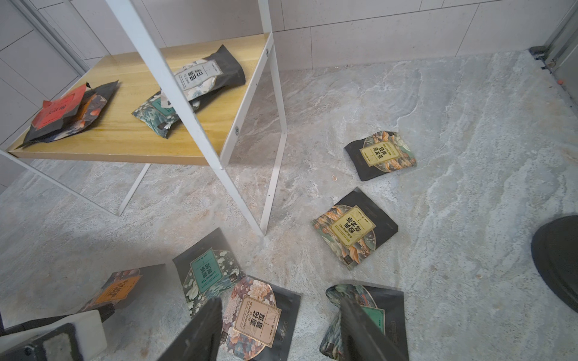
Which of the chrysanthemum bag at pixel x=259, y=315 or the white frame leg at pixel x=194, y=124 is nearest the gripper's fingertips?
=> white frame leg
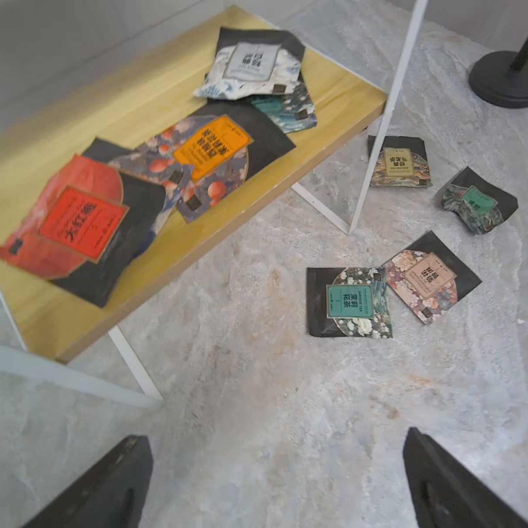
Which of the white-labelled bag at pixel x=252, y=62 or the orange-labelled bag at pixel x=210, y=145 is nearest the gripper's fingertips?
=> orange-labelled bag
